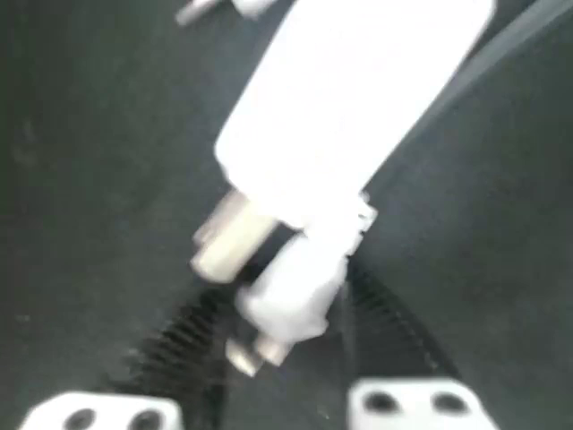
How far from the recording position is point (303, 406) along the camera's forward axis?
0.462 ft

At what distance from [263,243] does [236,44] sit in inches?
1.94

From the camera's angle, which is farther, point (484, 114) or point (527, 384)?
point (527, 384)

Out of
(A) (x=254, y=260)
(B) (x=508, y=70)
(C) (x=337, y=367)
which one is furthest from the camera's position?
(C) (x=337, y=367)

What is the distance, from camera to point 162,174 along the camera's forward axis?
0.101 metres

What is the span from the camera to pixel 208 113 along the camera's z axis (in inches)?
3.70

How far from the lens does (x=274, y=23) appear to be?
0.085 m

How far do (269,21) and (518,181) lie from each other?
7.0cm

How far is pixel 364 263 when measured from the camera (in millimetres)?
112

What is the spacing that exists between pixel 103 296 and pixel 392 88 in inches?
3.86

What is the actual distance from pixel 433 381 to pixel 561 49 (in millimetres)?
74

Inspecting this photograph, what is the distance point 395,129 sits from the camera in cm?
8.0

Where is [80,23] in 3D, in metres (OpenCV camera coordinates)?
(-0.042, -0.039, 0.086)

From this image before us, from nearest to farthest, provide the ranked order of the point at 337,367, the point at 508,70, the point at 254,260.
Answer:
the point at 508,70, the point at 254,260, the point at 337,367

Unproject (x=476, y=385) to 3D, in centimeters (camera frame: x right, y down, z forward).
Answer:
(6.4, 5.8, 13.4)

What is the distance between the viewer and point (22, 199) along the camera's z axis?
106 millimetres

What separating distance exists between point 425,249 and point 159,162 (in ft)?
0.240

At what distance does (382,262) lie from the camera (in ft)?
0.369

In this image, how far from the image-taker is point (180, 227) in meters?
0.109

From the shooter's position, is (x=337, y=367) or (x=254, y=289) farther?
(x=337, y=367)

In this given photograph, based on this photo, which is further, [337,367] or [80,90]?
[337,367]

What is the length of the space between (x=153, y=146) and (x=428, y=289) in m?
0.084

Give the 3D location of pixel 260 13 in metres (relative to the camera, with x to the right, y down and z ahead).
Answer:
(-0.004, -0.040, 0.084)
